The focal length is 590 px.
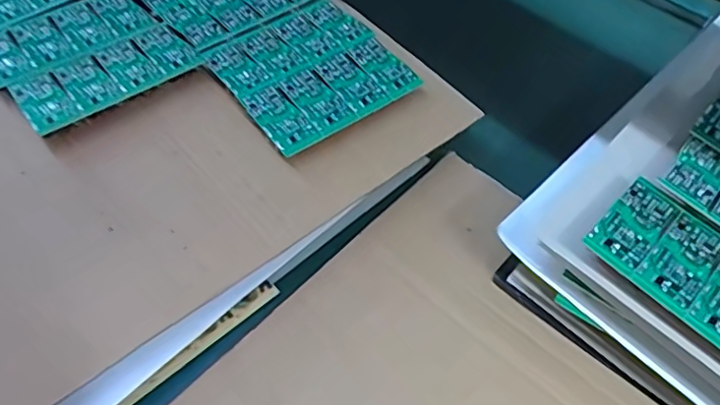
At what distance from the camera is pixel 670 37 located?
667mm

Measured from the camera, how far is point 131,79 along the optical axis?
1.654 ft

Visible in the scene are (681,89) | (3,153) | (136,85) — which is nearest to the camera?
(681,89)

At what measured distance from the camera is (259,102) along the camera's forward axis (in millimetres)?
482

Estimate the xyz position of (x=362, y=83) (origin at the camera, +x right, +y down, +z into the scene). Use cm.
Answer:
(0.3, -10.1, 49.9)

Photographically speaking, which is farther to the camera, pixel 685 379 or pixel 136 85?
pixel 136 85

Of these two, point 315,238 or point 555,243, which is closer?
point 555,243

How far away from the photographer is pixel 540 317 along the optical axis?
43.3cm

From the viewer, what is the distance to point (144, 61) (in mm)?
525

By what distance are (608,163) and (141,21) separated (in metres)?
0.438

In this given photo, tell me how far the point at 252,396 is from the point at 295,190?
0.558 feet

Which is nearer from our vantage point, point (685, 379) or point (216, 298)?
point (685, 379)

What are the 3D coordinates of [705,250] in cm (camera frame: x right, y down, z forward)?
(20.7, 2.9, 33.7)

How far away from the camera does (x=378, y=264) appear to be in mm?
457

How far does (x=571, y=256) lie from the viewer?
0.356 m

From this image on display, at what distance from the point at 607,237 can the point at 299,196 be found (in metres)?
0.261

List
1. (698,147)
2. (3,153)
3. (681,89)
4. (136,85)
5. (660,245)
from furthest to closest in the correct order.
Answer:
(3,153) > (136,85) > (681,89) > (698,147) > (660,245)

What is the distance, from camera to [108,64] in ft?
1.752

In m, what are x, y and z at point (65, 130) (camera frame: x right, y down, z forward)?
(-0.231, -0.057, 0.489)

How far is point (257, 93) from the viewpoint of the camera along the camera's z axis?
1.606 feet

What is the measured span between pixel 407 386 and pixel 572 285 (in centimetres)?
13.0

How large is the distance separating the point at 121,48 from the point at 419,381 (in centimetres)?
38.7

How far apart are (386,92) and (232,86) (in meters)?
0.127
